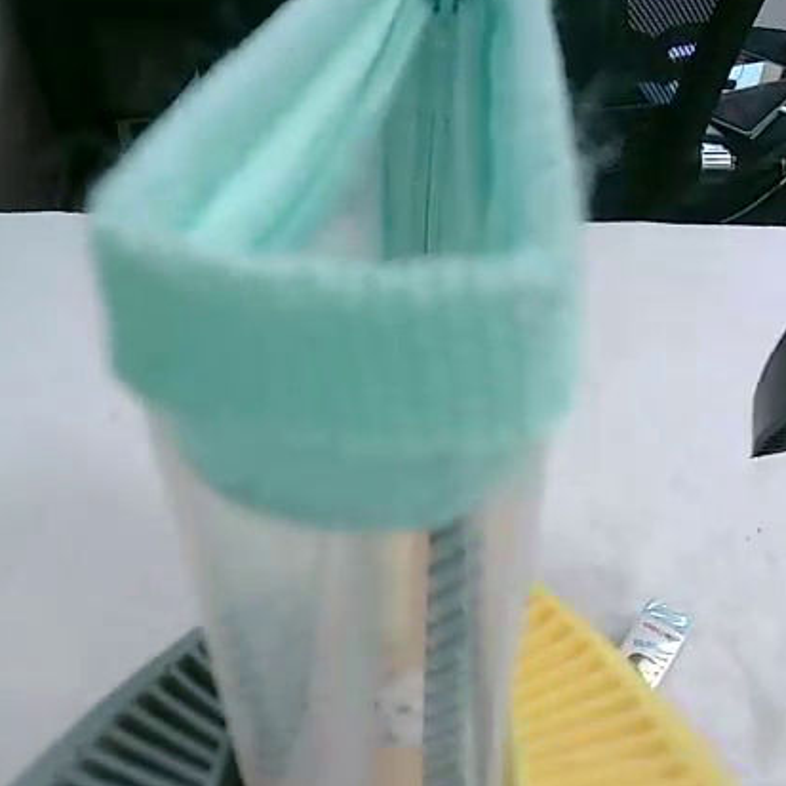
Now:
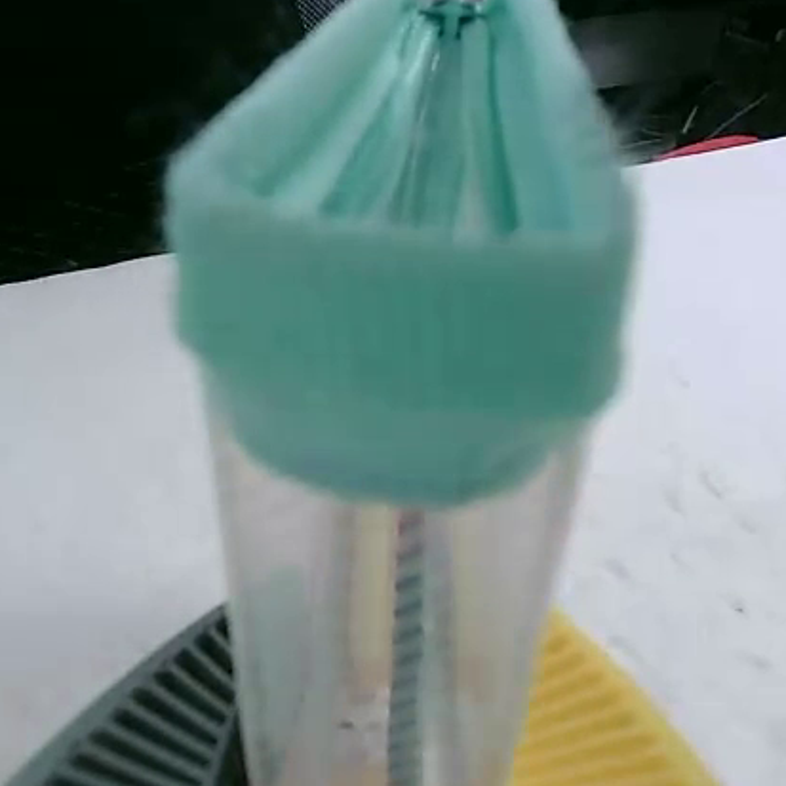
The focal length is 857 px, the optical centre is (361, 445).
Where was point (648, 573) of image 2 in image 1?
out of view
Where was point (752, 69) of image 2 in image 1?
out of view
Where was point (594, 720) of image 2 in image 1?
on the gripper
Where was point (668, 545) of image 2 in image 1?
out of view
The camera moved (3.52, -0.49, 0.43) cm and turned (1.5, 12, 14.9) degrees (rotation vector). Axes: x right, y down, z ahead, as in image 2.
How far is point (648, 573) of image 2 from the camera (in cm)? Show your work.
Match in image 1: out of view, so can't triangulate
Depth: about 31.2 cm
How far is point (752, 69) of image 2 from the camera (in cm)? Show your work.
Match in image 1: out of view, so can't triangulate
Depth: about 184.1 cm
